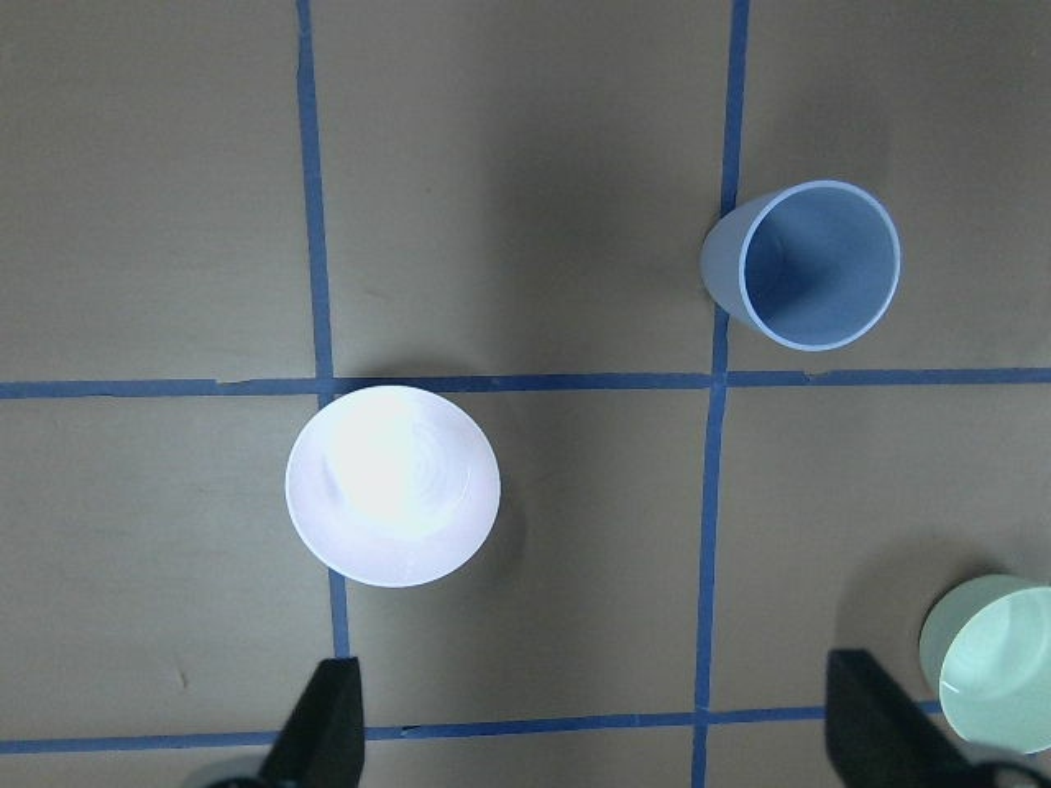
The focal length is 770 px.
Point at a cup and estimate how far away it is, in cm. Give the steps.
Pixel: (987, 631)
Edge pixels: (985, 577), (985, 742)
Size in the image = 742 - 577 = 165 px
Physical size ≈ 11.2 cm
Distance = focal length × physical size / size in the image = 770 × 11.2 / 165 = 52.3 cm
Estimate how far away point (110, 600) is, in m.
0.485
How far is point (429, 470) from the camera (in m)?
0.474
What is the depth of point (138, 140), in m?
0.421
